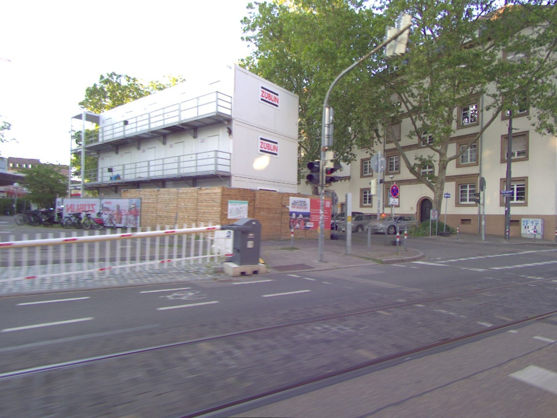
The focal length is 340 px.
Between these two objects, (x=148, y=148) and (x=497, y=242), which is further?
(x=148, y=148)

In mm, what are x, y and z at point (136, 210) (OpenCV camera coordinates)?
(-8818, 67, 20758)

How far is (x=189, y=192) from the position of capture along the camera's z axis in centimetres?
1757

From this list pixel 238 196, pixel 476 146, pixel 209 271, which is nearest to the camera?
pixel 209 271

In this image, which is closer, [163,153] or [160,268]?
[160,268]

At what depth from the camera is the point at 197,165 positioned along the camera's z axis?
19235mm

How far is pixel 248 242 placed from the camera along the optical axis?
9.13m

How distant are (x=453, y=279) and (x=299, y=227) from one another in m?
11.9

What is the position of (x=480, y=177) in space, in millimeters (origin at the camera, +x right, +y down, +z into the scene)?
(16034, -2432, 28221)

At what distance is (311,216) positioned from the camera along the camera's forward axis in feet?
66.8

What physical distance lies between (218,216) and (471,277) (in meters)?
10.4

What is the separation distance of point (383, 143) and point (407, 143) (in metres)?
2.95

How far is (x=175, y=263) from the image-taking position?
9.57 m

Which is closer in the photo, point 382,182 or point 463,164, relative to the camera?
point 463,164

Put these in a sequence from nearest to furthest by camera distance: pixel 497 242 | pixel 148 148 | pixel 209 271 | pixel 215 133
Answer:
pixel 209 271 < pixel 215 133 < pixel 497 242 < pixel 148 148

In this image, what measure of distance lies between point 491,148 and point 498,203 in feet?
13.5

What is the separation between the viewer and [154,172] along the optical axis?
71.5 feet

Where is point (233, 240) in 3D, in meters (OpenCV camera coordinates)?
(-1.24, 0.81, 9.21)

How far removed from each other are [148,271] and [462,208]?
27929mm

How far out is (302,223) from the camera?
20.0 m

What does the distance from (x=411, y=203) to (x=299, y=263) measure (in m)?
25.7

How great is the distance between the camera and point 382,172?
119 feet

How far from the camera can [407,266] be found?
1032 centimetres
